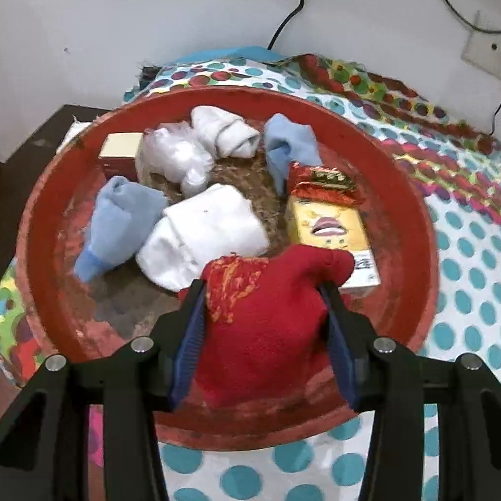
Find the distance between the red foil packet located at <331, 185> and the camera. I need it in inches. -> Approx. 8.5 inches
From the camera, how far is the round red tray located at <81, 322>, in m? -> Approx. 0.169 metres
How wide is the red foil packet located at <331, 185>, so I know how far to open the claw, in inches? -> Approx. 1.0 inches
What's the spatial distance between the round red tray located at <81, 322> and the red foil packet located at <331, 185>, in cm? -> Approx. 20.5 centimetres
